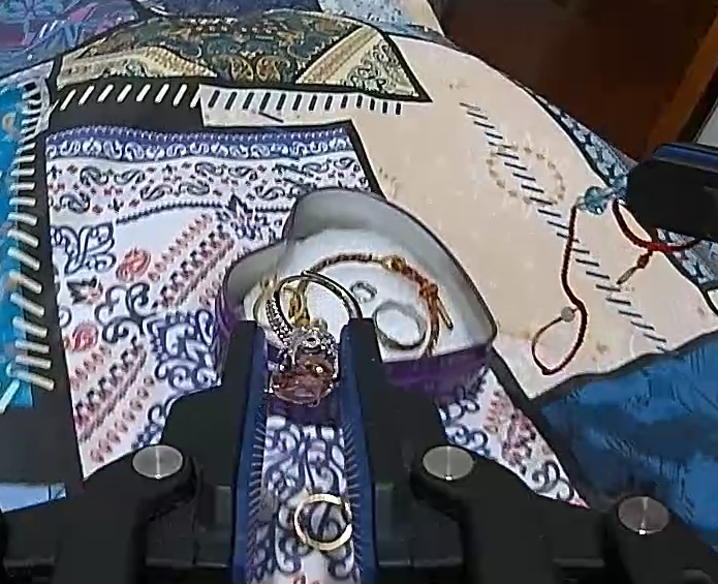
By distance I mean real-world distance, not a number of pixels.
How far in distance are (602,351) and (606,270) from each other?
7.2cm

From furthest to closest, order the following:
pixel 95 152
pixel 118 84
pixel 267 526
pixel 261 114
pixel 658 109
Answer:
pixel 658 109 → pixel 261 114 → pixel 118 84 → pixel 95 152 → pixel 267 526

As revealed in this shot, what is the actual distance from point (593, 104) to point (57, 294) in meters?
1.852

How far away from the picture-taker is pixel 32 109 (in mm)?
299

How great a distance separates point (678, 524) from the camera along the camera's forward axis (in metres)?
0.070

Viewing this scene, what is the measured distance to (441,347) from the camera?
237 millimetres

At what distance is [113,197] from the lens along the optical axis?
270 millimetres

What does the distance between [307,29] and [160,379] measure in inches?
10.95

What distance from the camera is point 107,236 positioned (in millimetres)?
258

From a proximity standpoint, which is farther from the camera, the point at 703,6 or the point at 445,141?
the point at 703,6

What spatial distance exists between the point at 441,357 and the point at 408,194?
13.9cm

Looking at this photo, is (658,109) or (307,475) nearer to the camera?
(307,475)

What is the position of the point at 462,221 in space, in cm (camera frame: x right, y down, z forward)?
(5.5, -3.6, 33.1)

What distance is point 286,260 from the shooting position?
0.241 meters

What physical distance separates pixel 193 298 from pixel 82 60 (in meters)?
0.196

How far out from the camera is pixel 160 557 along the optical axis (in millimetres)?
71

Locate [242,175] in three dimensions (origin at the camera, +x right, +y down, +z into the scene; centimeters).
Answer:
(-5.7, -5.7, 30.4)

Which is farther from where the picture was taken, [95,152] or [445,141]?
[445,141]

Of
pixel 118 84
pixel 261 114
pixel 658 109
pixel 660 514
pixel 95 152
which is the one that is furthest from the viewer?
pixel 658 109

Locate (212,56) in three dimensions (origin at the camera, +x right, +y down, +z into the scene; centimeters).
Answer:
(-8.4, -13.4, 34.0)

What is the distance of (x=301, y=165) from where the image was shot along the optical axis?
32.1 centimetres

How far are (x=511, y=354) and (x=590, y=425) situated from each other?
0.046 meters

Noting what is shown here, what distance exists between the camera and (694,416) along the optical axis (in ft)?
0.810
